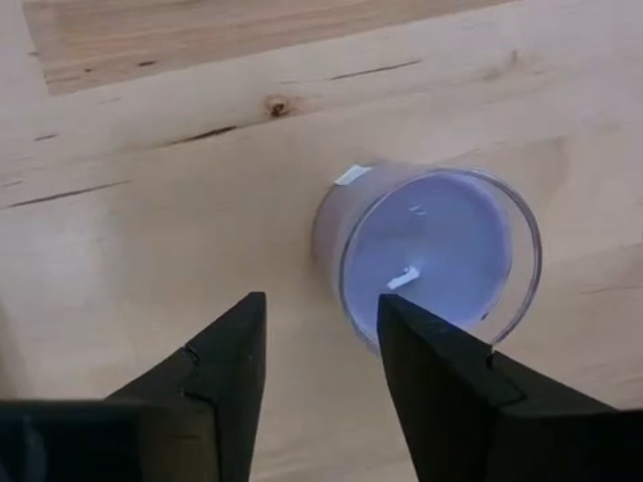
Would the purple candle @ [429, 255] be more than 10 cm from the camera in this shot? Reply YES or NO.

YES.

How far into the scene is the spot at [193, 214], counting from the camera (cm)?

13.3

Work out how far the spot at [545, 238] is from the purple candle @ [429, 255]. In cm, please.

4.9

